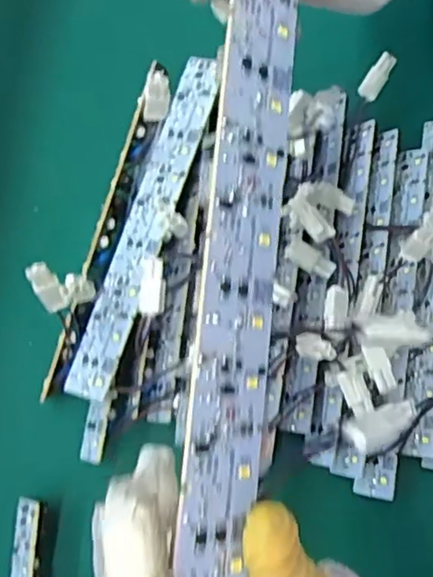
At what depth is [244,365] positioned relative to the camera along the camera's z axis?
6.50 inches

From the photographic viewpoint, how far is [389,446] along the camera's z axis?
30.0 cm

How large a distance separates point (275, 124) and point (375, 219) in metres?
0.17

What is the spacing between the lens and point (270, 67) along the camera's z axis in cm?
17.6

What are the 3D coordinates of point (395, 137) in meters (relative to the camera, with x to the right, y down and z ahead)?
(0.103, -0.087, 0.327)

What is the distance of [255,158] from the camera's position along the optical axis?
0.562 feet

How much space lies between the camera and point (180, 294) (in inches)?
13.18

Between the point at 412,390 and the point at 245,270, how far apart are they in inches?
6.97

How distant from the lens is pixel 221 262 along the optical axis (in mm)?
163

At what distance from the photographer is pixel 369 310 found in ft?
0.98

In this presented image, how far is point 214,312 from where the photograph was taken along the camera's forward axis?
0.16m

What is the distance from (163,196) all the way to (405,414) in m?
0.17

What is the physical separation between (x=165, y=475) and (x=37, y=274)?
13.4 centimetres

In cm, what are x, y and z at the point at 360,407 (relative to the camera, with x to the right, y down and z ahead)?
(7.0, 5.7, 27.6)

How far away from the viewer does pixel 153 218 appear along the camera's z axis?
0.33m

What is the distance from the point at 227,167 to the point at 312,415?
0.593ft

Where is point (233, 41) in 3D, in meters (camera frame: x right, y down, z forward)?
(0.006, -0.070, 0.170)
